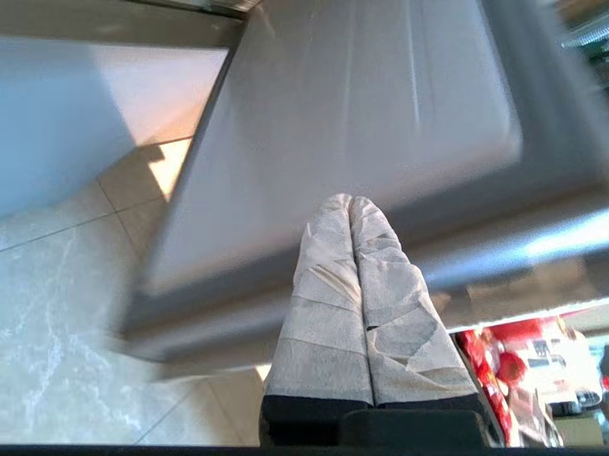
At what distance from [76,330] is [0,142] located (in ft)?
2.18

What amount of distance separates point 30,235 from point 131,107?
61.5 centimetres

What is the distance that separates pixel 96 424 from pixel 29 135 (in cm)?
78.7

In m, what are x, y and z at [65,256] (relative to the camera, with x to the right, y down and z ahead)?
(-0.678, 0.081, 1.198)

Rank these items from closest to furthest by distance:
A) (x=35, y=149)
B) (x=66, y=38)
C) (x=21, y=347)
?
(x=66, y=38) < (x=35, y=149) < (x=21, y=347)

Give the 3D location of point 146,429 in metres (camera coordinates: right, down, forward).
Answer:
(-0.447, 0.570, 1.190)

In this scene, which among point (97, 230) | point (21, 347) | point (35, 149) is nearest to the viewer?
point (35, 149)

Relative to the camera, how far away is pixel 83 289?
3.948 ft

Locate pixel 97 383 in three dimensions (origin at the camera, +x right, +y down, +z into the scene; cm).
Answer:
(-55.7, 41.7, 113.3)

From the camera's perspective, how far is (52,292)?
113.5 cm

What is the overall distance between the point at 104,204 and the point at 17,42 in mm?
977

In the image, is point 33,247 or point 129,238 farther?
point 129,238

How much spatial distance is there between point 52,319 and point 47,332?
36 mm

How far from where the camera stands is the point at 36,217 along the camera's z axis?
1.18 metres

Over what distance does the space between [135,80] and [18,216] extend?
2.278 ft

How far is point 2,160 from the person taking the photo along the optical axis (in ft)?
2.33

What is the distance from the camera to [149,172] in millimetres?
1540

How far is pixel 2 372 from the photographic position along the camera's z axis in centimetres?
98.1

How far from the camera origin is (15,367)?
100.4cm

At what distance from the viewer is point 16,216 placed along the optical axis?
1.12m

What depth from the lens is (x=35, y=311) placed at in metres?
1.08

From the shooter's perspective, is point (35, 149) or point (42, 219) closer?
point (35, 149)
